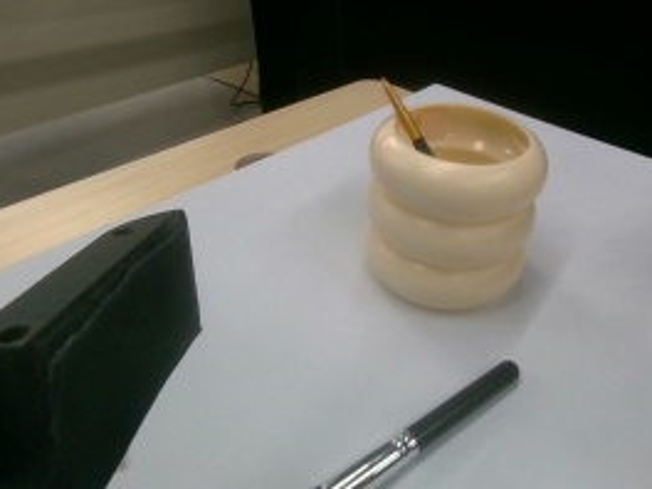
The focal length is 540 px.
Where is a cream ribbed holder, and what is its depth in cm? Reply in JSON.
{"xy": [450, 198], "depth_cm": 27.6}
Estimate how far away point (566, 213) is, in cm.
42.5
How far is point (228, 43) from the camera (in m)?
1.680
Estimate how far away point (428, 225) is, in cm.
29.1
